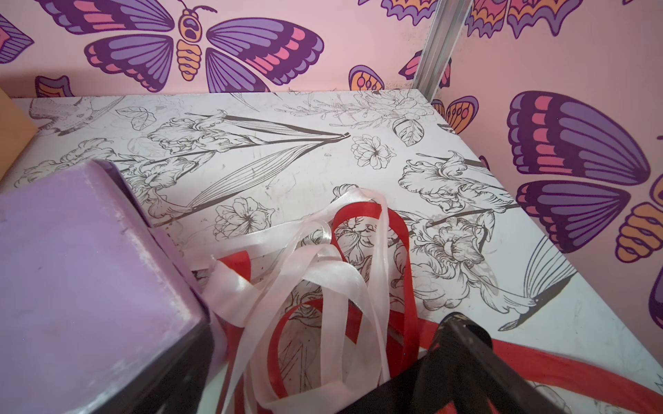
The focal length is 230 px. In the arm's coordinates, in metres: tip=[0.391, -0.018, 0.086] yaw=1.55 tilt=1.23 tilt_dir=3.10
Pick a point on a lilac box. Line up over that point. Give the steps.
Lilac box: at (100, 304)
Spot straight below the gripper: (320, 368)
Gap right in the picture ~ -0.090 m
Gap up in the picture ~ 0.007 m
Picture right, in the arm's axes = (cos(yaw), sin(yaw)) = (cos(1.55), sin(1.55)) = (0.021, 1.000)
Picture up, in the arm's axes = (-sin(yaw), cos(yaw)) = (-1.000, 0.021)
Move = gap right * picture right + gap up * picture up = -0.090 * (0.021, 1.000) + 0.007 * (-1.000, 0.021) = (-0.009, -0.090) m
Goal = tip + move = (0.391, -0.018) + (-0.009, -0.090) = (0.382, -0.108) m
Distance to move = sqrt((-0.009)**2 + (-0.090)**2) = 0.090 m
Lined up before moving (within 0.02 m)? 0.090 >= 0.02, so no
